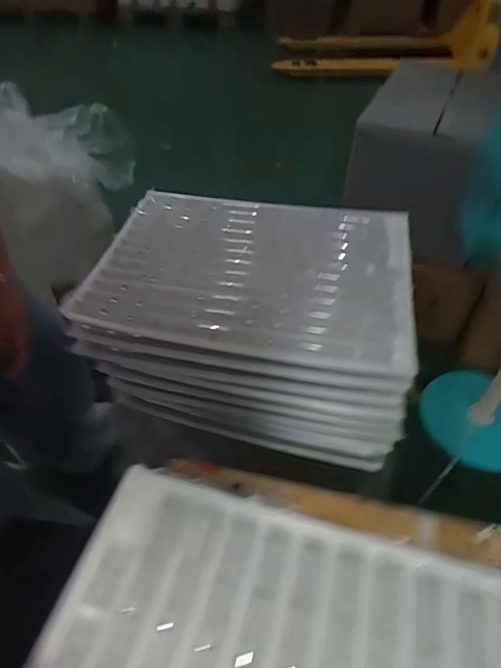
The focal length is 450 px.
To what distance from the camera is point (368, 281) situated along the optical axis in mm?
627

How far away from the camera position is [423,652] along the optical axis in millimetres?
273

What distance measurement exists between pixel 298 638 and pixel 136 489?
0.499 ft

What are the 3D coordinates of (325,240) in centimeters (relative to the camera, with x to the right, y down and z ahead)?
(12.0, -14.8, 70.9)

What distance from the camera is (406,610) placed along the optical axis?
287mm

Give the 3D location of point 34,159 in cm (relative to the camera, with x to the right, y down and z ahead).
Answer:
(-46.6, -37.7, 96.6)

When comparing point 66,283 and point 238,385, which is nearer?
point 238,385

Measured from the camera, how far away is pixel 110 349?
63.0cm

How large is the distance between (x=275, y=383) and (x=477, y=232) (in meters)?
0.871

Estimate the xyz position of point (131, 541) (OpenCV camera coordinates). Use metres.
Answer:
(-0.086, 0.151, 0.324)

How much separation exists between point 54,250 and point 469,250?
1068 mm

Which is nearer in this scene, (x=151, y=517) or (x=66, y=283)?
(x=151, y=517)

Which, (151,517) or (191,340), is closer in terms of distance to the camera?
(151,517)

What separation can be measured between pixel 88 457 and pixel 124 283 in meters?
0.490

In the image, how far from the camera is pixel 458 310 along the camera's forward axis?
135.8 cm

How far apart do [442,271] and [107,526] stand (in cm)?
122.5

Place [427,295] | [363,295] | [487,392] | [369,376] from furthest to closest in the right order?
[427,295] > [487,392] > [363,295] > [369,376]

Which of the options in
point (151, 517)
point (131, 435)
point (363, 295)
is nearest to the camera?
point (151, 517)

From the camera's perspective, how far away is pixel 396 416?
59.8 centimetres

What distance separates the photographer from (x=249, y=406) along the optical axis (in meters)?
0.667

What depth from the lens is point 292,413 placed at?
2.146ft

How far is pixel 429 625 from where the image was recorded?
28.1cm

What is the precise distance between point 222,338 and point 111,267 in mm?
223
